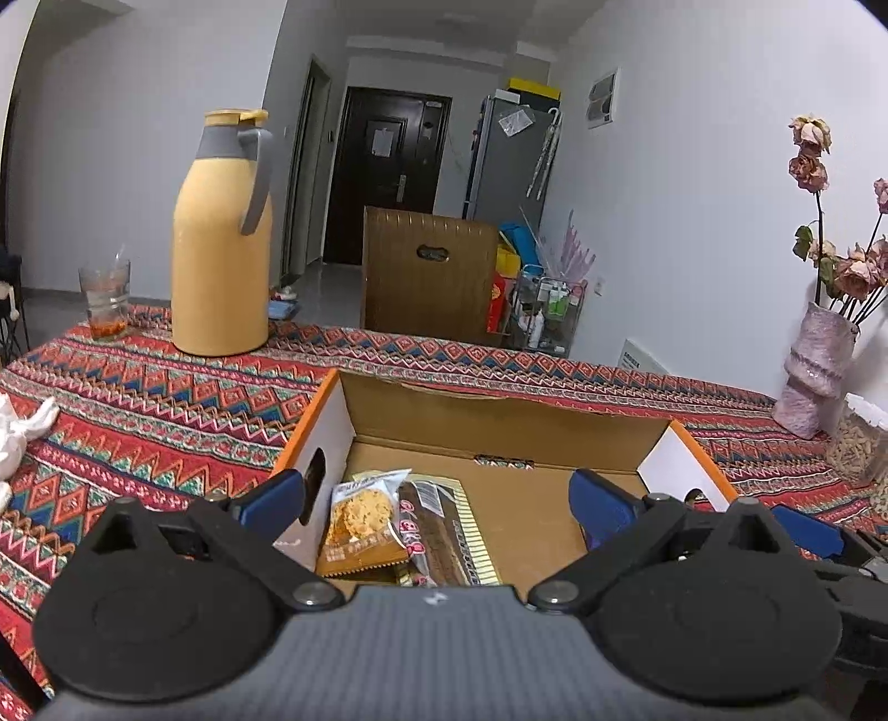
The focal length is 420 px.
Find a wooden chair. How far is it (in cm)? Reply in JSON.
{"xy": [428, 278], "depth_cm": 111.4}
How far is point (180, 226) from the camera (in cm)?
40.9
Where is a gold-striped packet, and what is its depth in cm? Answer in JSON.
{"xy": [472, 538], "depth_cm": 27.9}
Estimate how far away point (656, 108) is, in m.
1.299
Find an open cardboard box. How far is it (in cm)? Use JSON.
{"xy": [500, 422], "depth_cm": 36.0}
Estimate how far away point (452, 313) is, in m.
1.167
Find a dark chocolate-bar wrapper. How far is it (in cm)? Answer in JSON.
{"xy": [428, 533], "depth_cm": 25.2}
